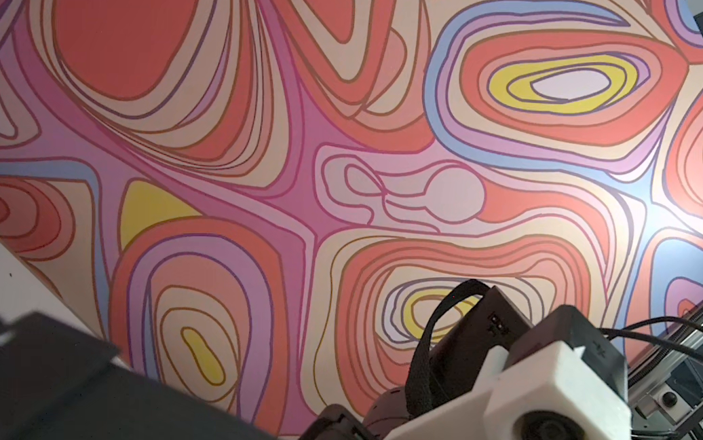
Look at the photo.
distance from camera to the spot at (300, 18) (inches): 26.4
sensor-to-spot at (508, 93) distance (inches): 26.2
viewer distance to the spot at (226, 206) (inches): 27.0
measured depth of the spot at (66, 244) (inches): 27.4
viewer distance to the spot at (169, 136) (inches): 26.9
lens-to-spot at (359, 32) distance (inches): 26.3
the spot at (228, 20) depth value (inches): 26.5
